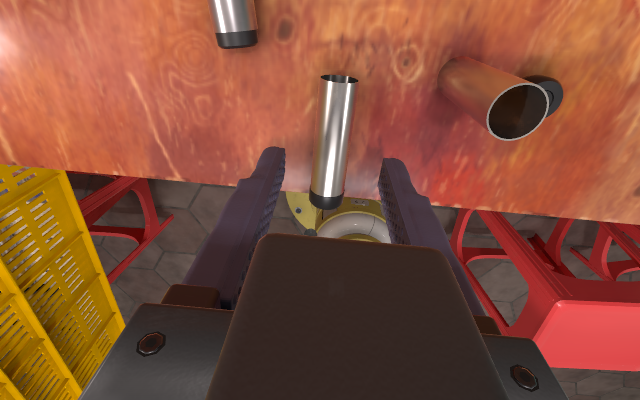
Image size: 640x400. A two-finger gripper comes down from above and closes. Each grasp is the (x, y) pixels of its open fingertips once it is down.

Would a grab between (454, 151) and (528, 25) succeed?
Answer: Yes

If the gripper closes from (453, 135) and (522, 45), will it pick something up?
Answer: Yes

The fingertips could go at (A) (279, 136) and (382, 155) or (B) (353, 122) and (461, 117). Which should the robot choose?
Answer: A

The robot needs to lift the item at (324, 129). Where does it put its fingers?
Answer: [[297, 138], [366, 145]]

